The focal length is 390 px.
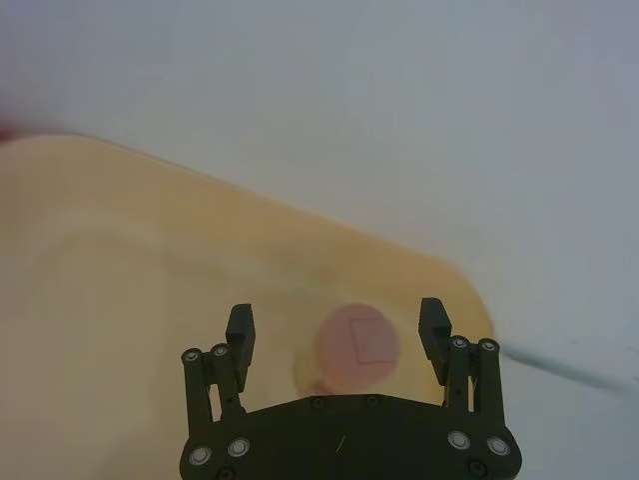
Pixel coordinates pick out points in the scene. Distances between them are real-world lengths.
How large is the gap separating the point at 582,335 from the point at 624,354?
49mm

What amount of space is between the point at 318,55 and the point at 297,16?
22mm

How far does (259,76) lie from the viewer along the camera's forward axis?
22.3cm

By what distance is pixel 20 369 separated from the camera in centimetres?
24.3

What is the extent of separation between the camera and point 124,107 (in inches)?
9.52

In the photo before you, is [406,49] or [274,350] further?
[274,350]

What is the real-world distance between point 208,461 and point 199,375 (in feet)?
0.15

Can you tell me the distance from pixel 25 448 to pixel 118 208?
16.2cm

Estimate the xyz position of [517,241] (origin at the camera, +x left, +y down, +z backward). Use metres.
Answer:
(-0.140, 0.001, -0.279)

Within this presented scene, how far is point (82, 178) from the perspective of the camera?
277 mm

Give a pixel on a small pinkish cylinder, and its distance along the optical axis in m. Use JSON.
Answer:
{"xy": [357, 346], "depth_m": 0.229}

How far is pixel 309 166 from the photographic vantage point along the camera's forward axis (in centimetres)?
25.5

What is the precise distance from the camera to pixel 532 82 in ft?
0.69

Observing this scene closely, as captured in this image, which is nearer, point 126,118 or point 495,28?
point 495,28

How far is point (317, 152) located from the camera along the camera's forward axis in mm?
249

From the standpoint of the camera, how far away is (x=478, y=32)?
20.1 cm

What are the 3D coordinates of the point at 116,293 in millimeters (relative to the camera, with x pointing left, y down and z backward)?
(147, 39, -280)

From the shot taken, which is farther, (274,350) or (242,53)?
(274,350)
